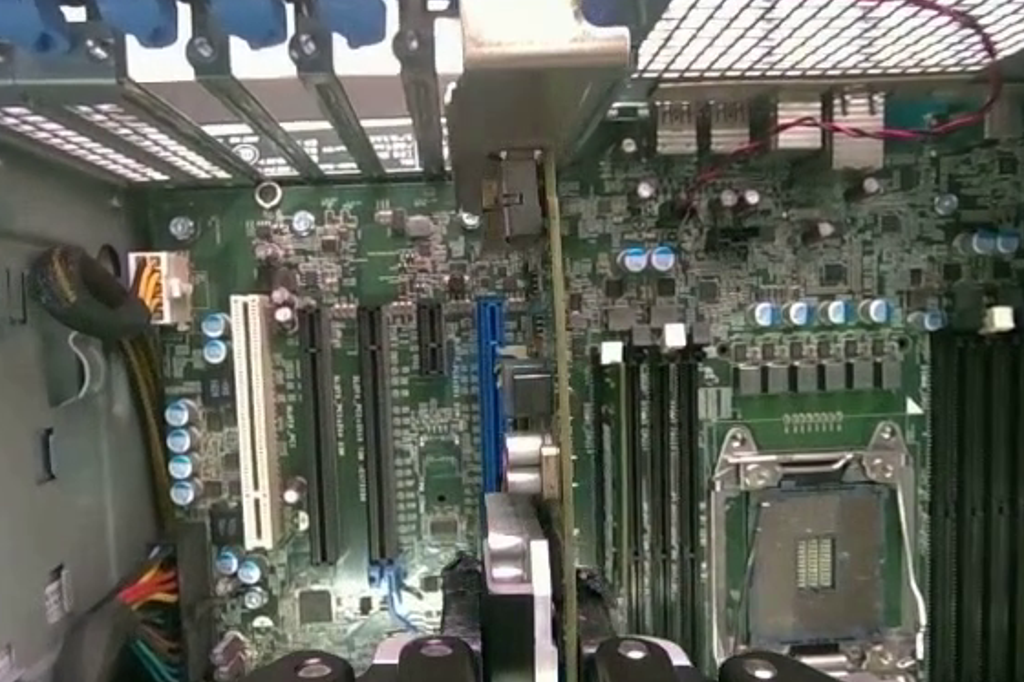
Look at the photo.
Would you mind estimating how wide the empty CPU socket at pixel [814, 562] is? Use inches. approximately 1.9 inches
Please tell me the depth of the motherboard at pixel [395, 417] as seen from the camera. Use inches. approximately 10.0 inches
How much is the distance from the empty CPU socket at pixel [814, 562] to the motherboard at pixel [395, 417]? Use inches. approximately 6.3 inches
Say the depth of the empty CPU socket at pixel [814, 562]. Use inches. approximately 10.3 inches
